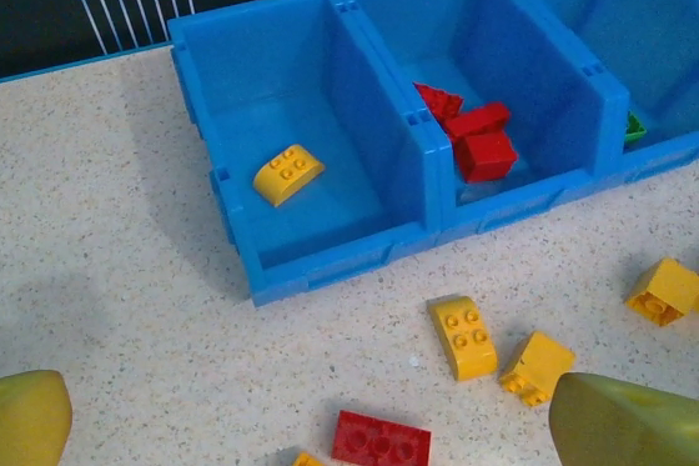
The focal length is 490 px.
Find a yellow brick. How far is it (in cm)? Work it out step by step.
Position in the image: (539, 361)
Opposite edges: (518, 396), (554, 341)
Apparent span = √((554 − 518)² + (396 − 341)²) = 66 px
True span ≈ 4.7 cm
Distance from the camera = focal length × true span ÷ apparent span = 490 × 4.7 ÷ 66 = 34.9 cm
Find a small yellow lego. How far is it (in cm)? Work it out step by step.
Position in the image: (290, 171)
Opposite edges: (261, 193), (310, 155)
Apparent span = √((310 − 261)² + (193 − 155)²) = 62 px
True span ≈ 5.8 cm
Distance from the camera = focal length × true span ÷ apparent span = 490 × 5.8 ÷ 62 = 45.8 cm
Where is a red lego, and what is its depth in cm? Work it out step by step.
Position in the image: (378, 445)
Opposite edges: (336, 434), (428, 456)
Apparent span = √((428 − 336)² + (456 − 434)²) = 95 px
True span ≈ 6.4 cm
Distance from the camera = focal length × true span ÷ apparent span = 490 × 6.4 ÷ 95 = 33.0 cm
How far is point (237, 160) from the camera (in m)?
0.471
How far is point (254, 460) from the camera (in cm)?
34.2
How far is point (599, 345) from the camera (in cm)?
38.1
